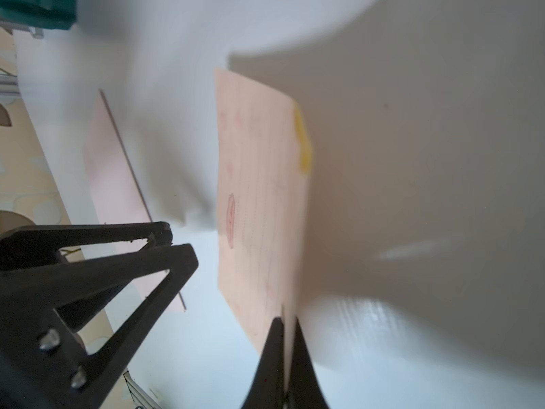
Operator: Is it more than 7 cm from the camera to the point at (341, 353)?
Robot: yes
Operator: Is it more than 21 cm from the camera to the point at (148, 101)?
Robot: no
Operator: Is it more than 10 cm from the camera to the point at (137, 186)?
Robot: yes
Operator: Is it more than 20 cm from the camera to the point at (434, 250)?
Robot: no
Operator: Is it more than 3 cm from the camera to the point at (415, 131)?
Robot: yes
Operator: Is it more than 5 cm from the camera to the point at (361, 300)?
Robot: yes
